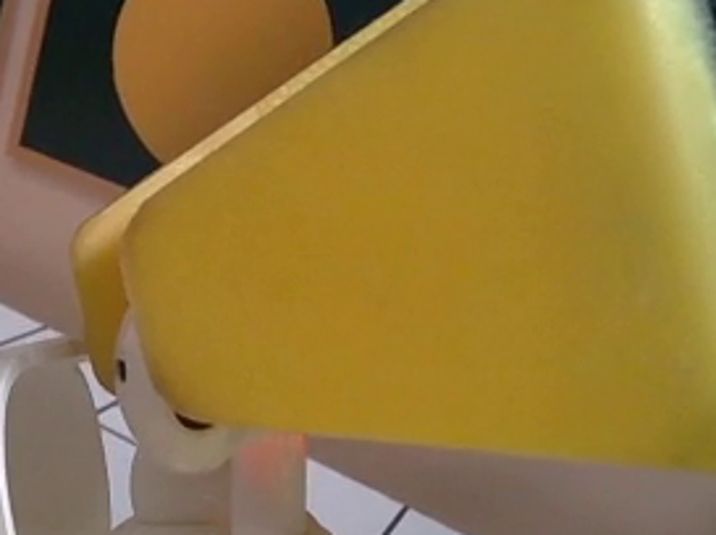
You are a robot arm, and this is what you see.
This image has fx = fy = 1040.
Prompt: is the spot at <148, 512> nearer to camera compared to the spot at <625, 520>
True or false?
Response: True.

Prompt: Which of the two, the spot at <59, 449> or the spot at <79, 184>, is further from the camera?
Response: In terms of distance to the camera, between the spot at <59, 449> and the spot at <79, 184> the larger belongs to the spot at <79, 184>.

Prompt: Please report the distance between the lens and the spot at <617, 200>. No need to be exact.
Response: The range from the camera to the spot at <617, 200> is 2 inches.

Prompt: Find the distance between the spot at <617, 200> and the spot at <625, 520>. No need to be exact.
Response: A straight line from the spot at <617, 200> to the spot at <625, 520> would be 28 inches long.

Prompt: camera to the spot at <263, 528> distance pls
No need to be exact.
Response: The range from the camera to the spot at <263, 528> is 3 inches.

